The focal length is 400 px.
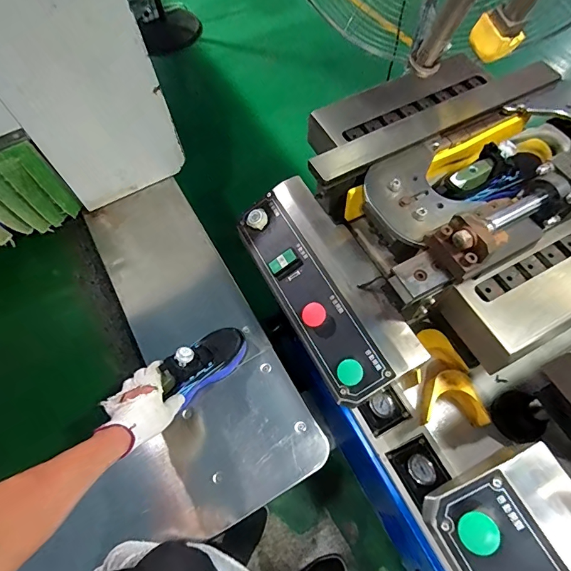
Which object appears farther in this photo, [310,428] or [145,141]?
[145,141]

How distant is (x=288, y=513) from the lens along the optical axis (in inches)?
49.57

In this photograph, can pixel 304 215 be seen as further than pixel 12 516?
Yes

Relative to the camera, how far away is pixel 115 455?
1.761 feet

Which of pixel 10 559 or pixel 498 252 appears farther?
pixel 498 252

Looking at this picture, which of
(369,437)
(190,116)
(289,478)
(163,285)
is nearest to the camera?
(289,478)

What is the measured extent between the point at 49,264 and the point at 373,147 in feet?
2.549

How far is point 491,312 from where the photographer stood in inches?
21.85

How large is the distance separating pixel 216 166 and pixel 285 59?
2.251ft

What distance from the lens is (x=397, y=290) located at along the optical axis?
21.78 inches

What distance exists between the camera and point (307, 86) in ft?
6.569

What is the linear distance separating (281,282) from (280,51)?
5.898ft

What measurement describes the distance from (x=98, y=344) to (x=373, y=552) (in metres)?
1.023

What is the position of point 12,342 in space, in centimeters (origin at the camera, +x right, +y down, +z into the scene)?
(-63.0, 13.1, 91.8)

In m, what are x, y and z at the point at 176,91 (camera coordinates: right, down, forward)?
(-0.519, -0.920, 1.883)

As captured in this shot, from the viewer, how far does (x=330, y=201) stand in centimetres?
70.4

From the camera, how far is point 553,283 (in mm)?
574

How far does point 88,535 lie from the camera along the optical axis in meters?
0.665

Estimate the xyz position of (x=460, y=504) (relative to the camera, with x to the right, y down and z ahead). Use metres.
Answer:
(0.200, 0.250, 0.453)

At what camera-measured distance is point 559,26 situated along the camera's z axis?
87.6 cm

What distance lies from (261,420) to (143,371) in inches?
9.21

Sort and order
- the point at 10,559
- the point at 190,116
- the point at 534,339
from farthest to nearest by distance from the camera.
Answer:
1. the point at 190,116
2. the point at 534,339
3. the point at 10,559

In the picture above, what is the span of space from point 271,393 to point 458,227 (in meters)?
0.451
